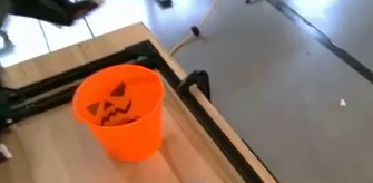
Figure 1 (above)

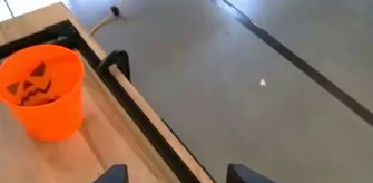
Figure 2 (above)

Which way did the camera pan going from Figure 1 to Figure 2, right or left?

right

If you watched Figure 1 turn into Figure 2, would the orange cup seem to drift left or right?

left

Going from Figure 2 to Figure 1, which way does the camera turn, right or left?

left

